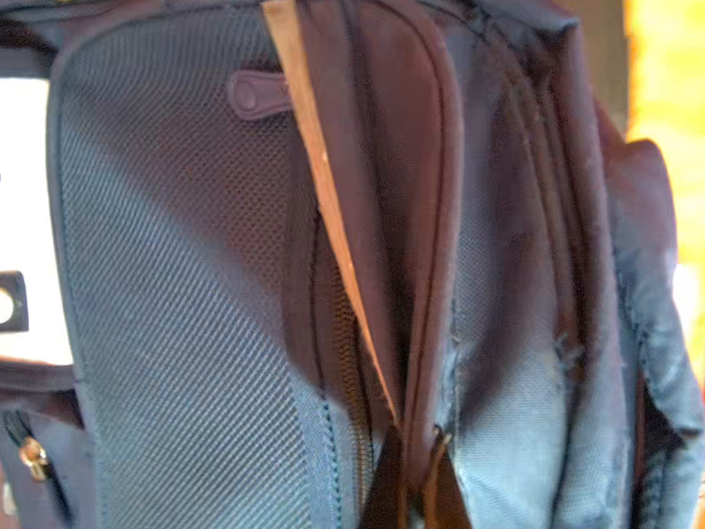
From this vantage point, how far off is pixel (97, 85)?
12.4 cm
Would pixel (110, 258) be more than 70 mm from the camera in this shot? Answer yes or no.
yes
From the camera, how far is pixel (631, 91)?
32.3 cm
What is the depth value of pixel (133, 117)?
12.1 cm
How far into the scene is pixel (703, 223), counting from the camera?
39.3 cm
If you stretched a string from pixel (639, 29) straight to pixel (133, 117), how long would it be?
46.3 cm
